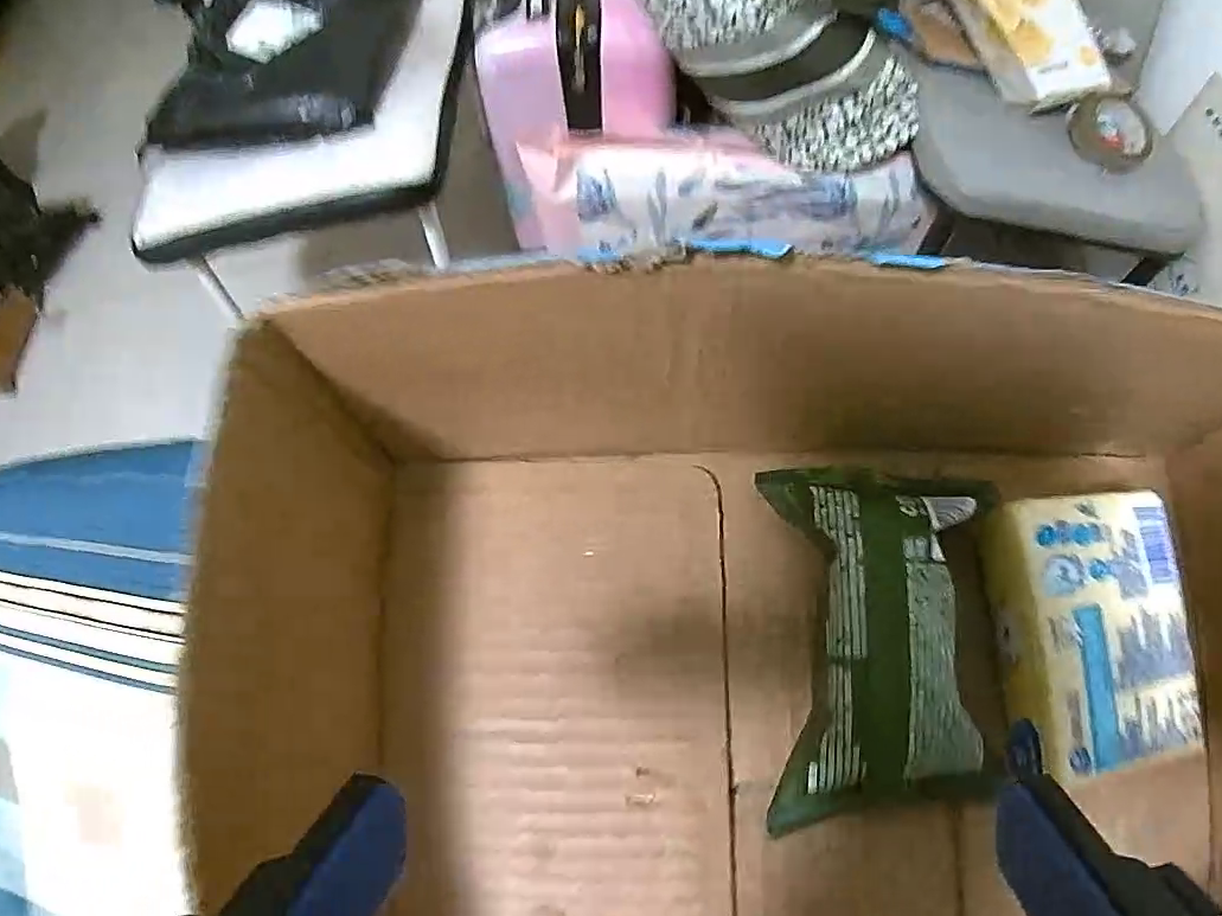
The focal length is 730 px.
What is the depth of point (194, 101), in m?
0.612
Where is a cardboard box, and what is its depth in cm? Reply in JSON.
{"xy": [497, 567], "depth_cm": 24.2}
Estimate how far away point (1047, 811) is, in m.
0.091
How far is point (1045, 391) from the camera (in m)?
0.218
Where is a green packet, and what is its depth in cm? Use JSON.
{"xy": [891, 732], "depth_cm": 20.6}
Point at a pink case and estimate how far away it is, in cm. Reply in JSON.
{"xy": [569, 53], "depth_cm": 66.1}
